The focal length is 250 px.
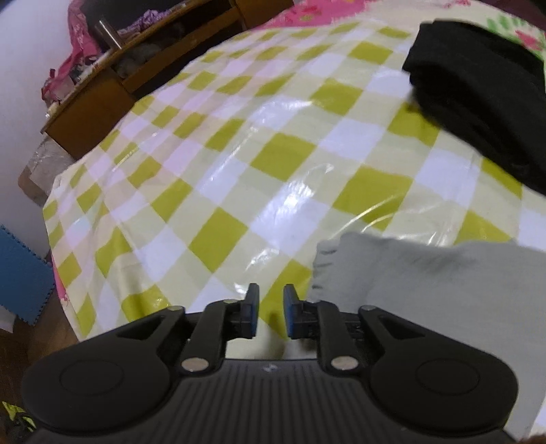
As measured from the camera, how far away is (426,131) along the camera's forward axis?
217 mm

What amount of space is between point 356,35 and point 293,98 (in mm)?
196

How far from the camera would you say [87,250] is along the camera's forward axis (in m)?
0.331

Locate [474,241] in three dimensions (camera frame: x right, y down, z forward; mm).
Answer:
(158, 10, 150)

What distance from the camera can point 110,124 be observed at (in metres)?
0.870

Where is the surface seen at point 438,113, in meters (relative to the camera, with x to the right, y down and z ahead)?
(0.181, -0.124, 0.207)

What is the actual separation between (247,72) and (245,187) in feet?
0.953

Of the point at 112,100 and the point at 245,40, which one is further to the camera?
the point at 112,100

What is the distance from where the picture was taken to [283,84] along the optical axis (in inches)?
12.94

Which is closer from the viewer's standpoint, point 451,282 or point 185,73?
point 451,282

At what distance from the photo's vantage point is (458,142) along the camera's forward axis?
19.7 centimetres

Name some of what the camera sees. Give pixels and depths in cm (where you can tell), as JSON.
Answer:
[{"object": "blue floor mat", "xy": [20, 273]}, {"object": "yellow-green checked cover", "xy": [238, 164], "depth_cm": 28.9}, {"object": "folded black garment", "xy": [484, 113]}]

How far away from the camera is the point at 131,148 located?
0.436m

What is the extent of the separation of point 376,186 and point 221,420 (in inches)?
8.47

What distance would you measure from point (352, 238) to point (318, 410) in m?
0.153

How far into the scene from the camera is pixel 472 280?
119 millimetres

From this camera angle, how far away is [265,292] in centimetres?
20.9

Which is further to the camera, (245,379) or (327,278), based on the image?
(327,278)
